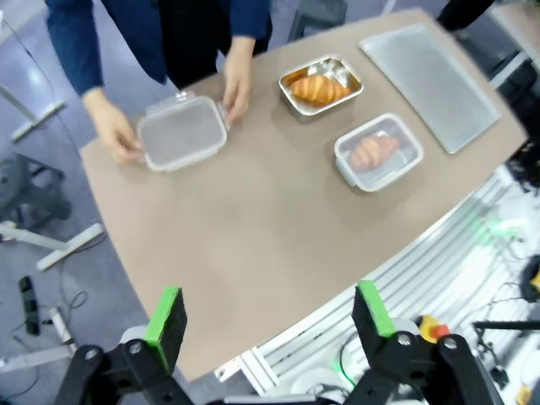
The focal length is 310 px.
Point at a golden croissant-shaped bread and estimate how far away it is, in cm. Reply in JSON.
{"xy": [315, 89], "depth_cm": 67.5}
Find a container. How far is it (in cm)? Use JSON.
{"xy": [389, 124], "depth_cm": 65.5}
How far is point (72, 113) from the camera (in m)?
1.696
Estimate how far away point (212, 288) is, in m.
0.593
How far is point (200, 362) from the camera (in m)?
0.554
